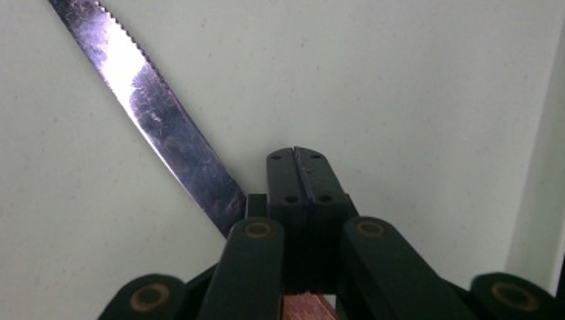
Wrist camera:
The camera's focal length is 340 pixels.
depth reading for the brown wooden handle at pixel (310, 313): 10 centimetres.
the spot at (33, 134) depth: 10 centimetres.
the spot at (208, 85) z distance from camera: 11 centimetres.
